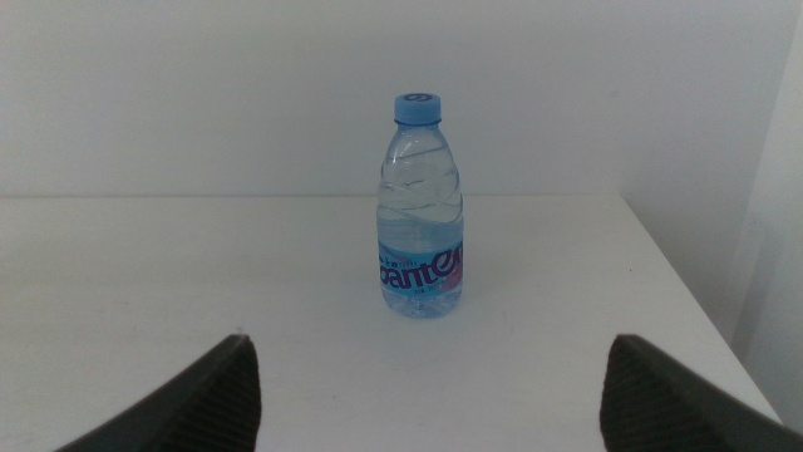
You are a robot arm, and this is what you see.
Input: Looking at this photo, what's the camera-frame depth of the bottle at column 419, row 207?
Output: 40.2 centimetres from the camera.
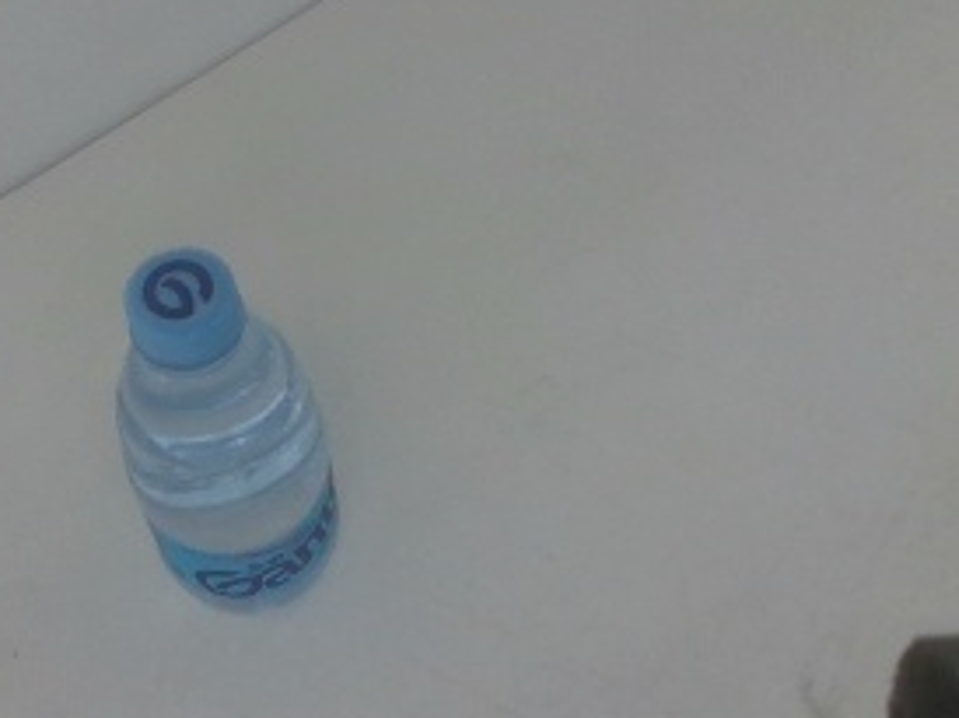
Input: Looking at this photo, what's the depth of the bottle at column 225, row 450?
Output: 47.0 centimetres from the camera.
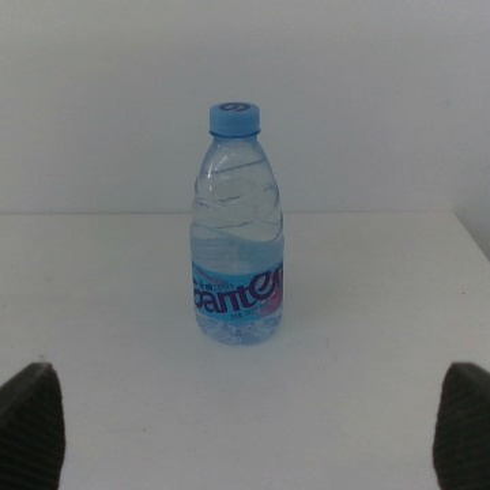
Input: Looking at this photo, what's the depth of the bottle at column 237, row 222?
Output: 40.2 centimetres from the camera.
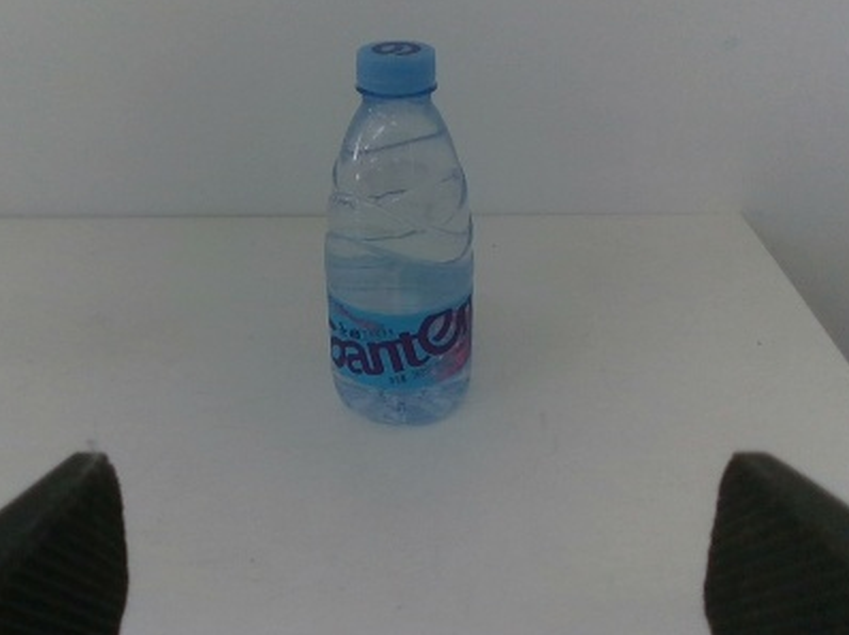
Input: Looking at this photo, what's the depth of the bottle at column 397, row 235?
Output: 40.1 centimetres from the camera.
